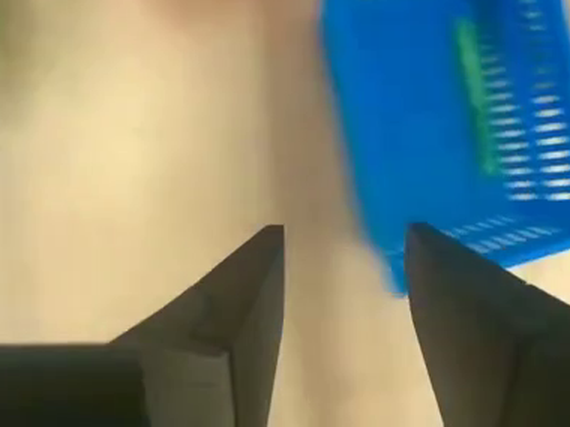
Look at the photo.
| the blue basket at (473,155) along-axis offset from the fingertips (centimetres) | 16 |
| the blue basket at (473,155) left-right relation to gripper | right |
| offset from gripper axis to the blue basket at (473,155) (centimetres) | right 8, down 4 |
